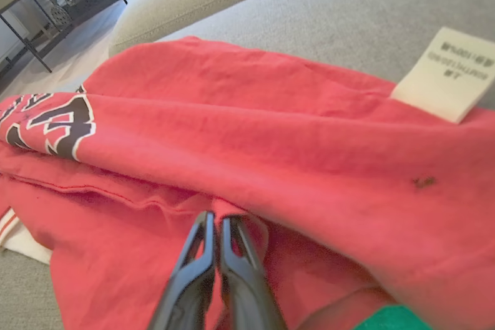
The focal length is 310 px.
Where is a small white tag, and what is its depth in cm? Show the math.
Location: (452, 75)
Edges: (423, 110), (479, 39)
Size in pixels = √((479 - 423)² + (110 - 39)²) = 90 px
Real size ≈ 3.1 cm
Depth = focal length · real size / size in pixels = 310 · 3.1 / 90 = 10.7 cm
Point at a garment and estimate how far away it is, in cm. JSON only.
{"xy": [422, 212], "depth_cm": 9.0}
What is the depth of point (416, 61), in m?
0.139
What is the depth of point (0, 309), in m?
0.167
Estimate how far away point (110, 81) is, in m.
0.206
